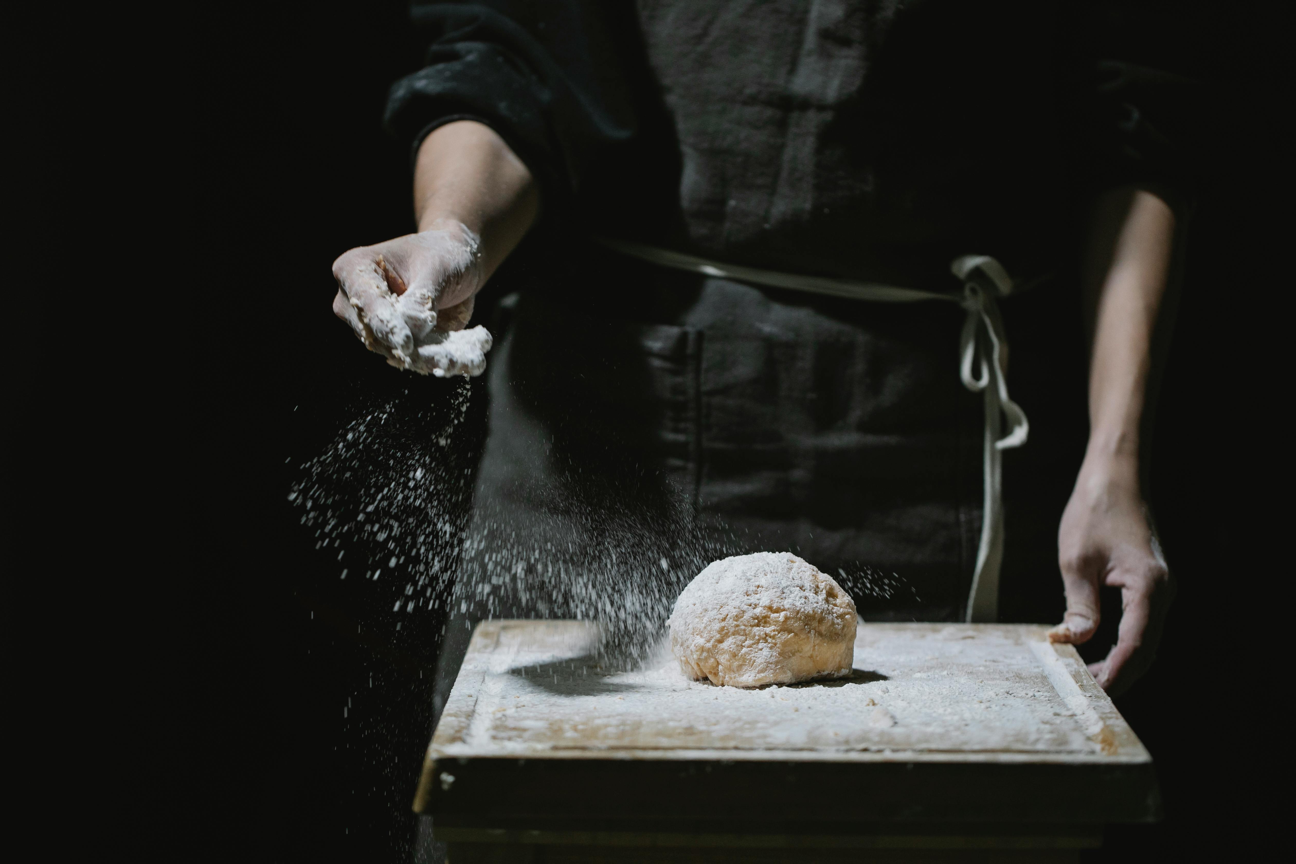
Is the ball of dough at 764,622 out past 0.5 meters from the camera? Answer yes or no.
Yes.
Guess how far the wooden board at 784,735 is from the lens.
1.0 meters.
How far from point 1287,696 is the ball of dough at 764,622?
0.8 meters.
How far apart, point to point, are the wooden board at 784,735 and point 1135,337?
0.6 meters.
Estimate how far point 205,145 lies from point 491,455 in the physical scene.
0.5 meters.
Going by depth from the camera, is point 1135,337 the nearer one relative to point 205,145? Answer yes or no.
Yes.
